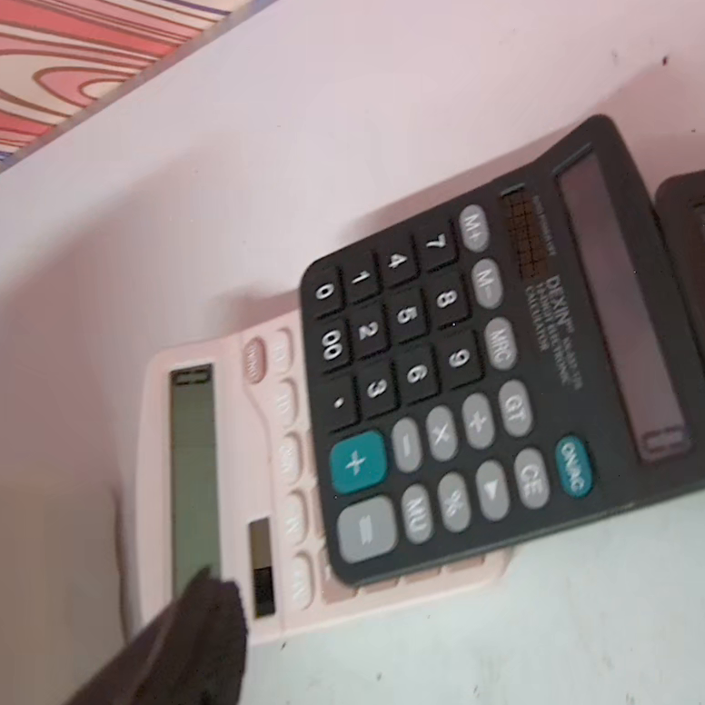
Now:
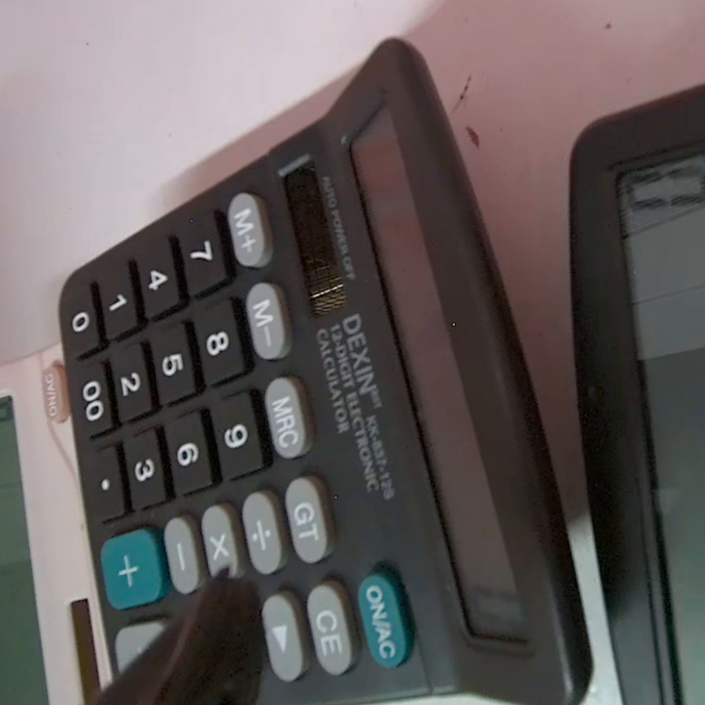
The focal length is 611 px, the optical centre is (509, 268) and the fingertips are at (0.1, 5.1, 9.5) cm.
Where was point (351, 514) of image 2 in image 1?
[547, 404]
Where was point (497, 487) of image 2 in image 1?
[665, 361]
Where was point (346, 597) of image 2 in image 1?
[544, 455]
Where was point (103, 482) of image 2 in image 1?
[336, 402]
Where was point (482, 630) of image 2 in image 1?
[650, 459]
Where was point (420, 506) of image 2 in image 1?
[604, 389]
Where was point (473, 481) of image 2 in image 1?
[647, 362]
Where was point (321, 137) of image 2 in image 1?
[533, 172]
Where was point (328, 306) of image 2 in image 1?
[533, 273]
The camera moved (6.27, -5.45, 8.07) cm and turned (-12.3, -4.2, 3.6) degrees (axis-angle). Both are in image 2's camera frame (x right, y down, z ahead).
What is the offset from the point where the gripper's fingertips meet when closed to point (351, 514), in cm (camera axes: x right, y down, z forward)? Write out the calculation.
In image 1: (547, 404)
Lens distortion: small
Without the rotation = (547, 404) rotated by (12.3, 4.2, -3.6) degrees = (595, 267)
Disparity in y = 267 - 514 = -247 px
Pixels from centre = 267 - 268 = -1 px
Depth = (focal length * move down - pixels from centre * move ahead) / disparity = (611 * (-5.45) - (-1) * 8.07) / (-247) = (-3329.95 - (-8.07)) / (-247) = -3321.88 / (-247) = 13.4 cm
Right of the camera: about -3.4 cm
Down from the camera: about 5.0 cm
From the fingertips = (right, down, depth) - fingertips = (-3.4, 5.0, 13.4) - (0.1, 5.1, 9.5) = (-3.5, -0.1, 3.9) cm
Between the fingers? no
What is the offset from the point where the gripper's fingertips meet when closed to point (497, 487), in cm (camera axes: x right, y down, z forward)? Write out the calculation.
In image 1: (665, 361)
Lens distortion: small
Without the rotation = (665, 361) rotated by (12.3, 4.2, -3.6) degrees = (714, 218)
Disparity in y = 218 - 487 = -269 px
Pixels from centre = 218 - 268 = -50 px
Depth = (focal length * move down - pixels from centre * move ahead) / disparity = (611 * (-5.45) - (-50) * 8.07) / (-269) = (-3329.95 - (-403.5)) / (-269) = -2926.45 / (-269) = 10.9 cm
Right of the camera: about -0.2 cm
Down from the camera: about 3.6 cm
From the fingertips = (right, down, depth) - fingertips = (-0.2, 3.6, 10.9) - (0.1, 5.1, 9.5) = (-0.3, -1.5, 1.4) cm
Between the fingers? no
